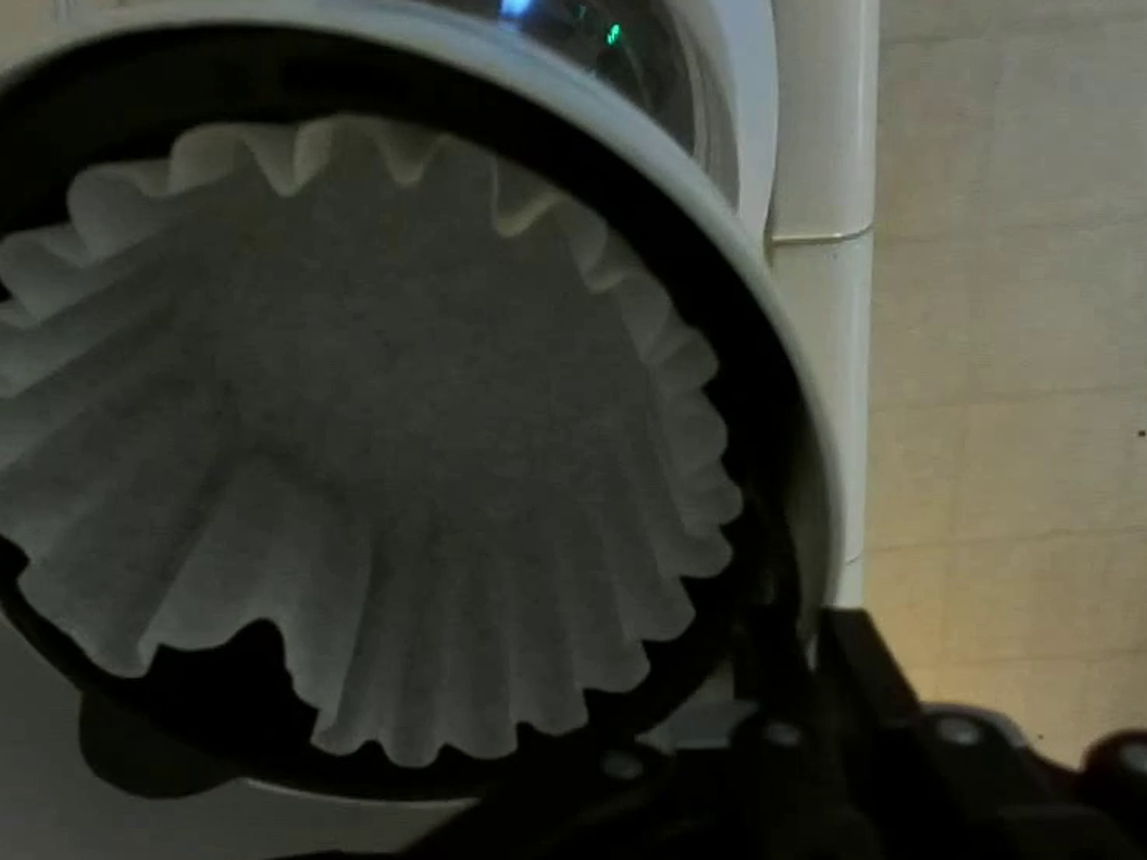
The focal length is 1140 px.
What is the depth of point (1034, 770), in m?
0.121
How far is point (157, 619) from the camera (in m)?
0.192
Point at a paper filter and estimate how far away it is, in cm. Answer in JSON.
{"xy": [380, 372], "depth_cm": 21.9}
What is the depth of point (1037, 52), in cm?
124.7
